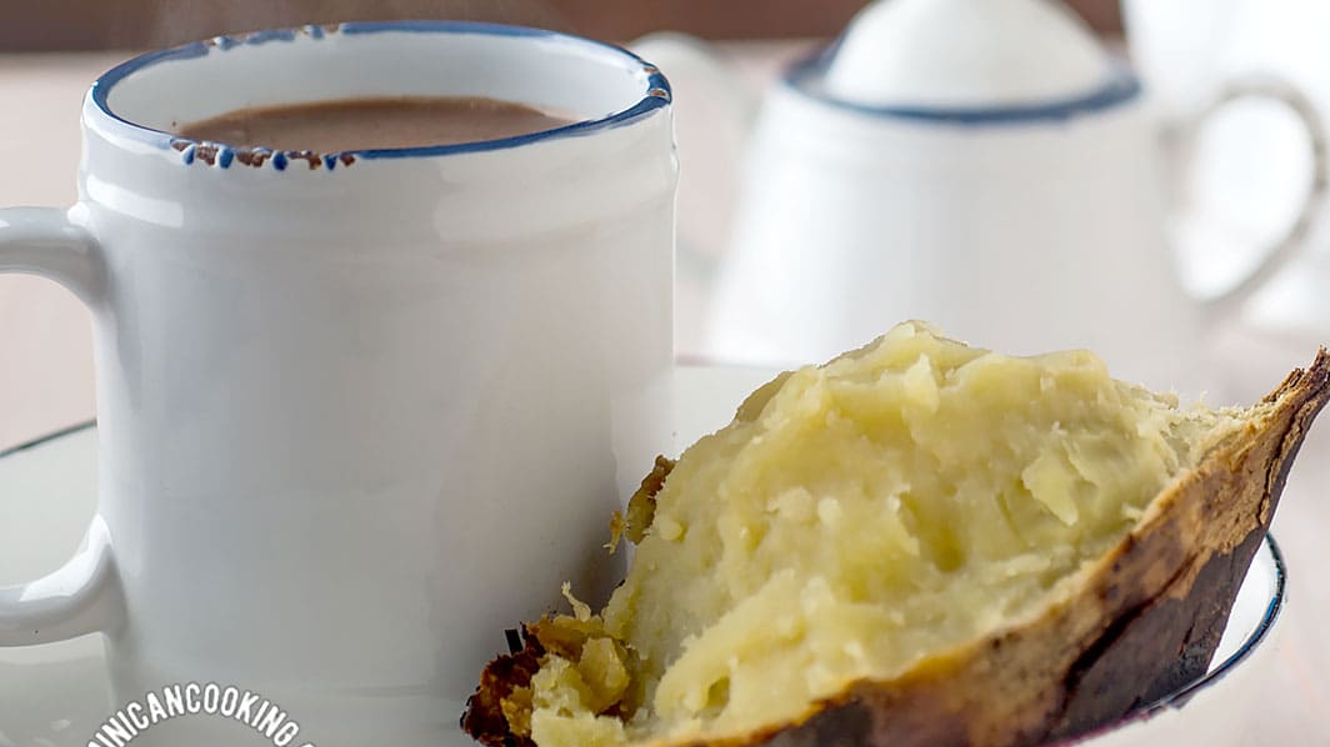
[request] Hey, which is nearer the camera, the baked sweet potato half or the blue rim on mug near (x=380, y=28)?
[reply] the baked sweet potato half
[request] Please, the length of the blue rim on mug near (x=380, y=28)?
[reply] 82 mm
